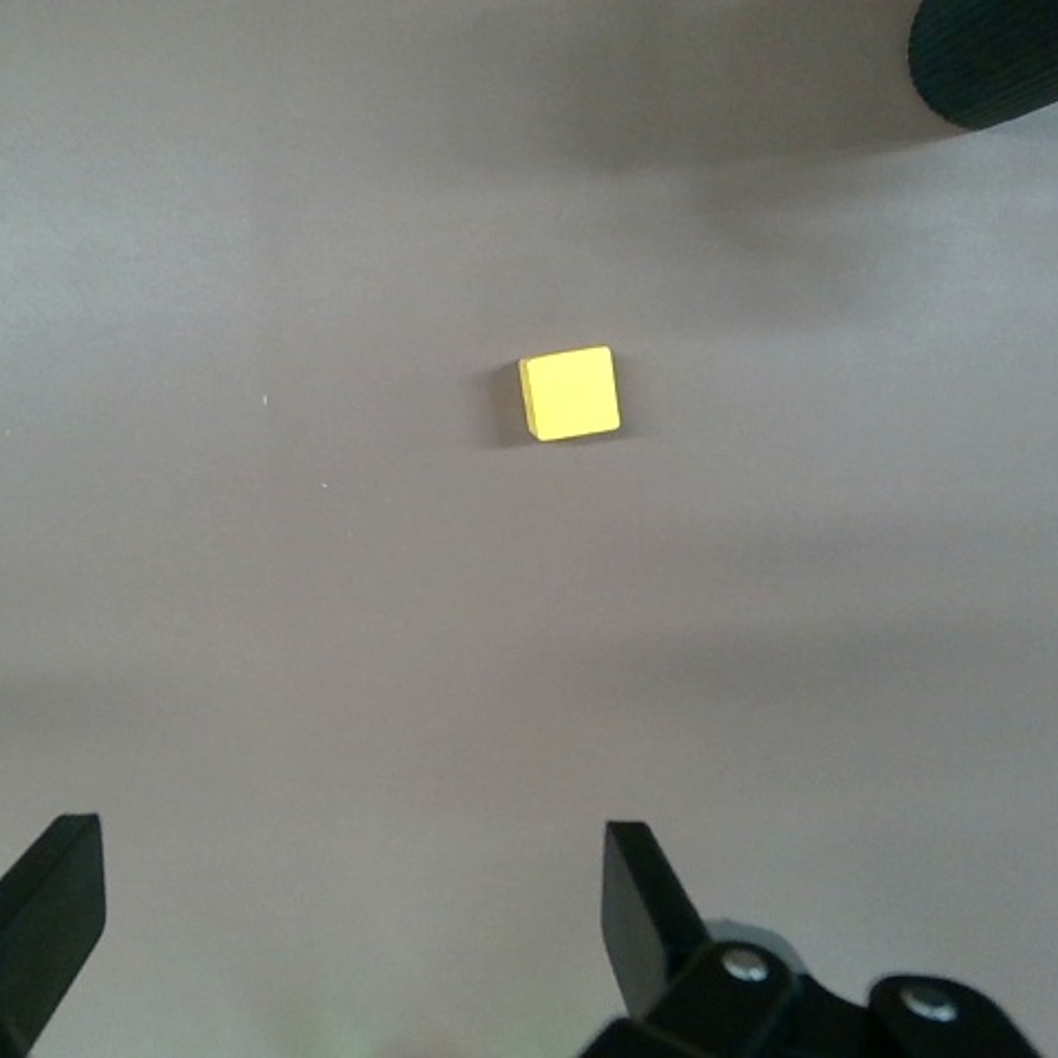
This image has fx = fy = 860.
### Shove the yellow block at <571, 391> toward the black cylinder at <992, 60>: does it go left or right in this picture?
right

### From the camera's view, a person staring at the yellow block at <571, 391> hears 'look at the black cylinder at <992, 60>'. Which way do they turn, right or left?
right

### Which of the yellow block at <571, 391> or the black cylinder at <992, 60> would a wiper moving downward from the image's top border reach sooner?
the black cylinder

